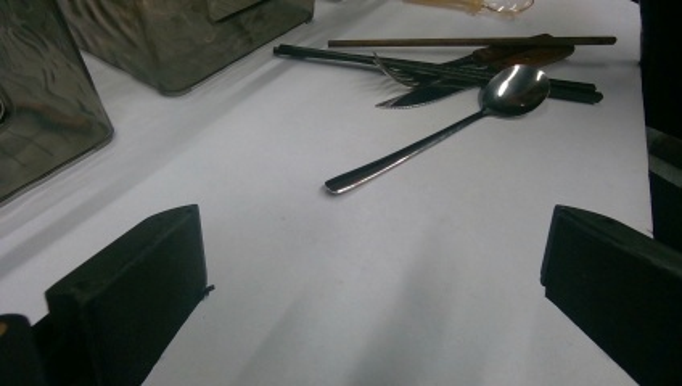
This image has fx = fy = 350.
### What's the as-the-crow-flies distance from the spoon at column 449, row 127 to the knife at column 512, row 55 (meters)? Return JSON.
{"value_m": 0.112}

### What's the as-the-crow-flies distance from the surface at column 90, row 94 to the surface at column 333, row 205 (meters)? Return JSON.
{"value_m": 0.123}

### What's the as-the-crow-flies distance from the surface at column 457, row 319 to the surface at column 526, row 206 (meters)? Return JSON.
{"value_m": 0.082}

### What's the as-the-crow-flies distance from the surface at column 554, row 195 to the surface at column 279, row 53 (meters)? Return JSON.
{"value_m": 0.198}

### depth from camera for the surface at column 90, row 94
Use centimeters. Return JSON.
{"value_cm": 15.9}

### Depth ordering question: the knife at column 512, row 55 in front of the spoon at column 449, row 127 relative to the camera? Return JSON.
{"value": false}

